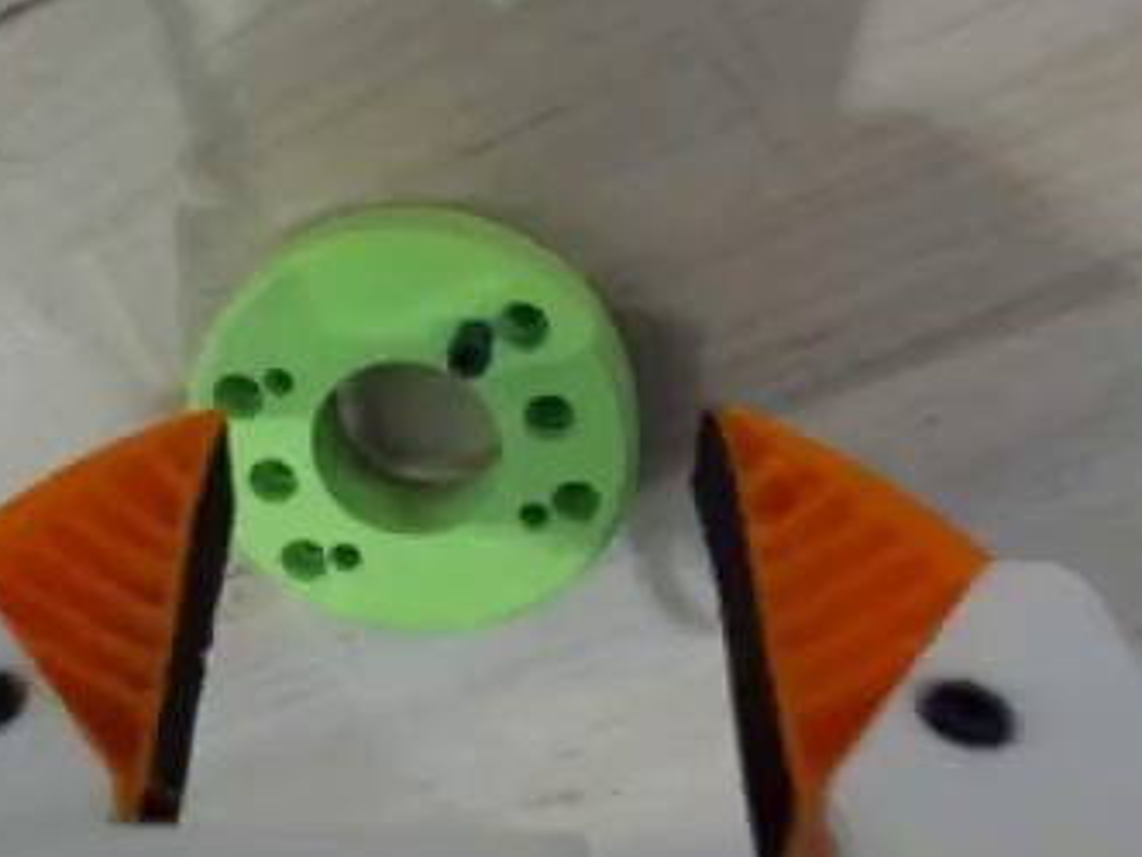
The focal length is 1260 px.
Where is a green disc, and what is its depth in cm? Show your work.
Location: (414, 380)
Opposite edges: (355, 215), (487, 621)
Apparent size = √((487 - 355)² + (621 - 215)²) = 427 px
Physical size ≈ 8.8 cm
Depth = focal length · physical size / apparent size = 1260 · 8.8 / 427 = 26.0 cm
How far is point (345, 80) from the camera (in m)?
0.237
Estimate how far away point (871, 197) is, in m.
0.235
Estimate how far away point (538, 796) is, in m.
0.303
